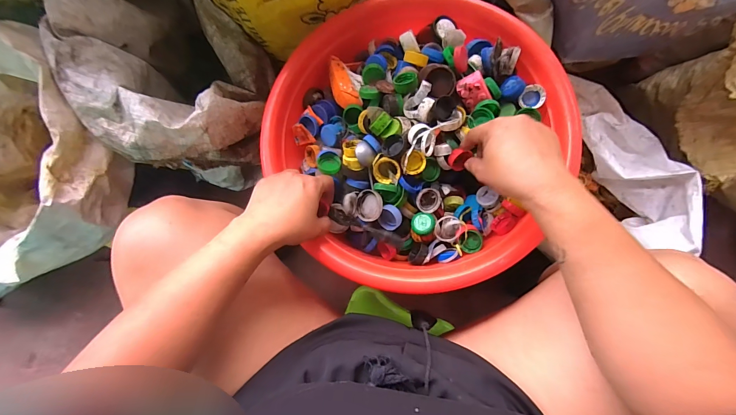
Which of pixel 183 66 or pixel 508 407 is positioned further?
pixel 183 66

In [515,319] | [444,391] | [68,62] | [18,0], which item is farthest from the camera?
[18,0]

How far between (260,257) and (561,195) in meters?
0.28

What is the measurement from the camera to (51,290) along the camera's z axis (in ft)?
2.95

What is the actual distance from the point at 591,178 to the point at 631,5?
0.29 meters

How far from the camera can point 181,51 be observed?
2.564 ft

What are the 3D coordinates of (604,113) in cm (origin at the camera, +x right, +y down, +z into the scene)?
(42.3, -16.8, 57.8)

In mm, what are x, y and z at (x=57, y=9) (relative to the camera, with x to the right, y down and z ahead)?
(-437, -277, 454)

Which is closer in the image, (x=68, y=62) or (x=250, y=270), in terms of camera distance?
(x=250, y=270)

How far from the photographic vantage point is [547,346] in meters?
0.33

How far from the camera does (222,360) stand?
331mm

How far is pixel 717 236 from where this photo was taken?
69.5cm

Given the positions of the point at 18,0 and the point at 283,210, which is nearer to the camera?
the point at 283,210

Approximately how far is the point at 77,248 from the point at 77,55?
292mm

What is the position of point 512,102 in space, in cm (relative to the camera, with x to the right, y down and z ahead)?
(18.8, -13.6, 42.1)

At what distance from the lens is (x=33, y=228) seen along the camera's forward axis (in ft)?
1.40

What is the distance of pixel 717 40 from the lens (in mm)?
611

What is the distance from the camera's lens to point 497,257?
371 millimetres

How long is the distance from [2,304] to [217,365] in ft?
3.18

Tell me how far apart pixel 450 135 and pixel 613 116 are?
373mm

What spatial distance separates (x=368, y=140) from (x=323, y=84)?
0.444 feet

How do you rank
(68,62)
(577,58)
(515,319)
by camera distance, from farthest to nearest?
(577,58) > (68,62) > (515,319)

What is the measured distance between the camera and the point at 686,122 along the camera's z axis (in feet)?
2.00
